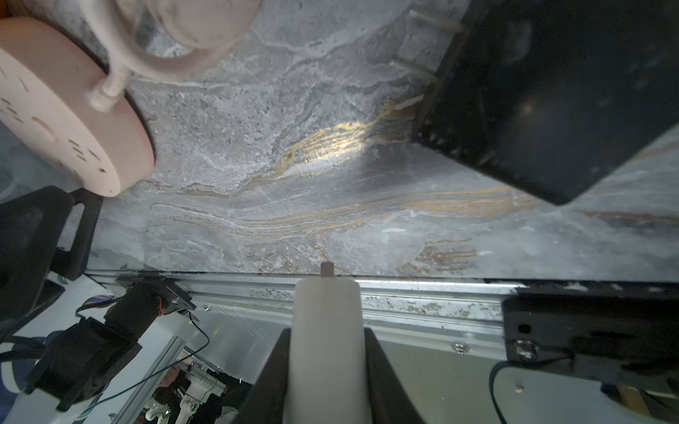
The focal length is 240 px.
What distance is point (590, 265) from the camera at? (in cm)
~11.4 cm

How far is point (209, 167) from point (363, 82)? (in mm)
~120 mm

